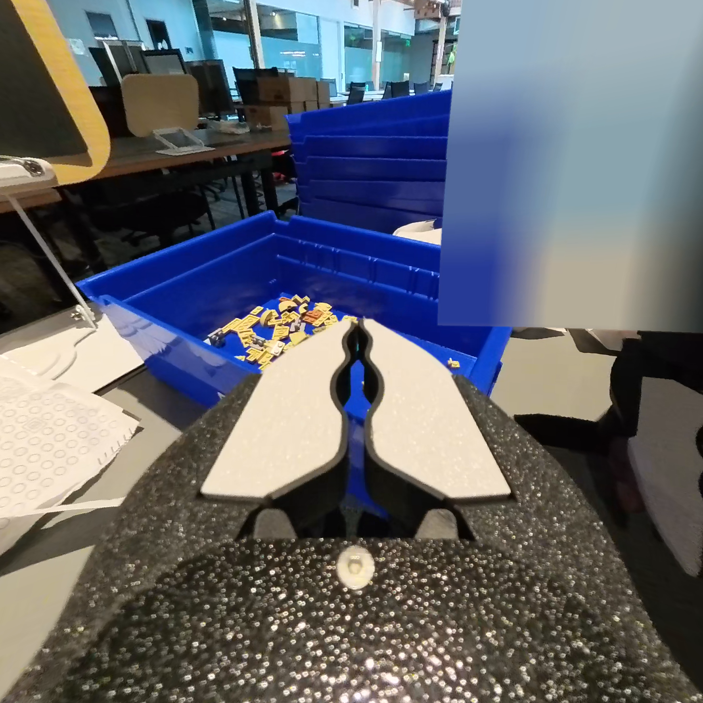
Q1. Please report the distance between the lens and point (x=548, y=501). (Unit: centimeters)
A1. 6.1

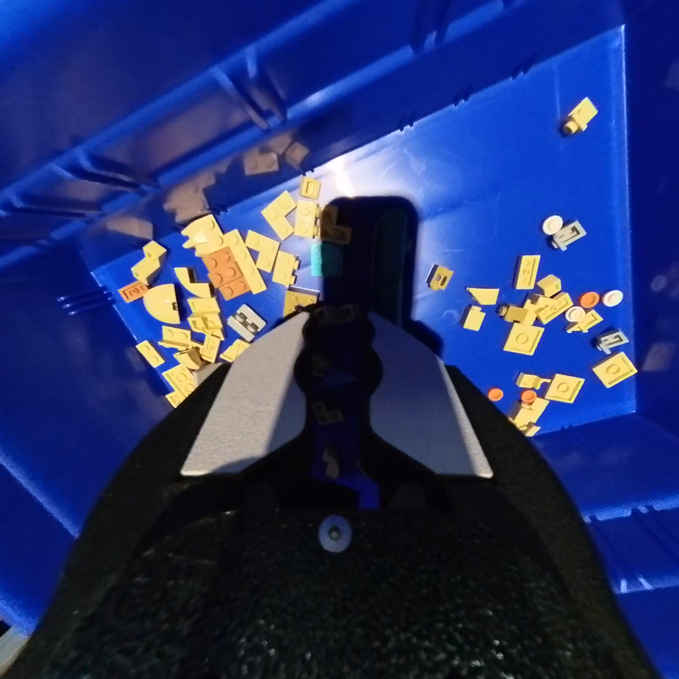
Q2. Please report the distance between the lens and the deep blue plastic bin at pixel (x=110, y=110). (Unit: centimeters)
A2. 6.0

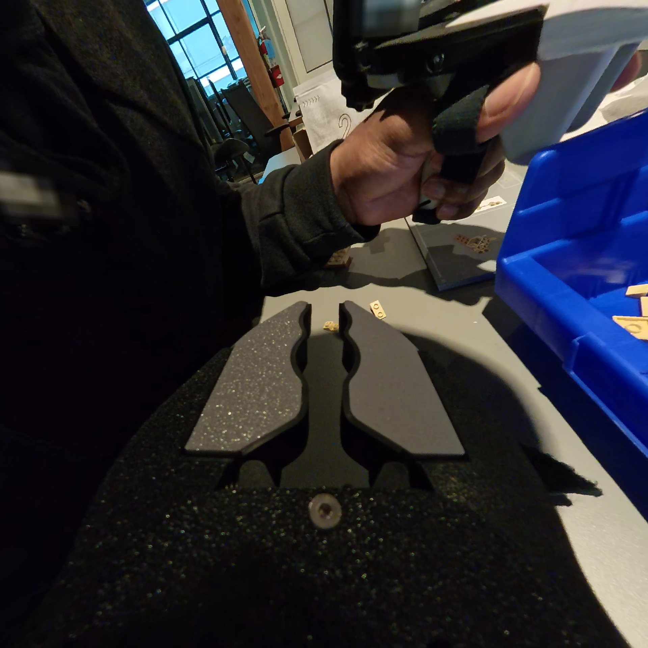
Q3. Please report the distance between the lens and the grey tabletop at pixel (x=438, y=336). (Unit: centimeters)
A3. 19.9

